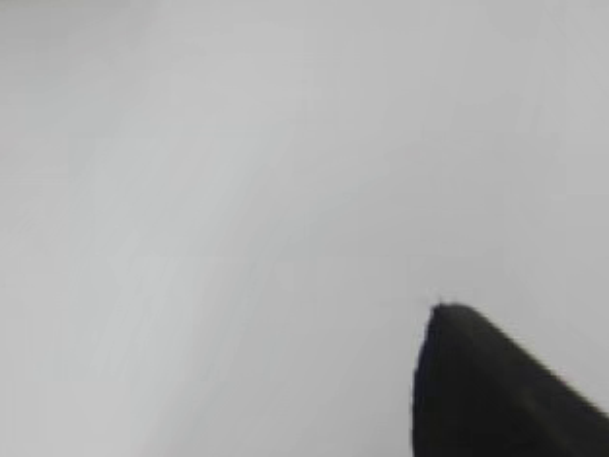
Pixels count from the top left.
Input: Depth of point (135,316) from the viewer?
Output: Approx. 31.8 cm
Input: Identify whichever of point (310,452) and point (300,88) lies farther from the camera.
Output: Point (300,88)
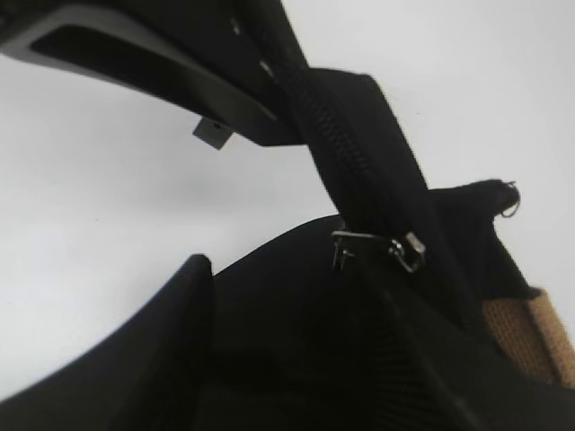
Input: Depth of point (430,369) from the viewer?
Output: Approx. 6.9 cm
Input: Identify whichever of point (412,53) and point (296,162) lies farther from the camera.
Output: Point (412,53)
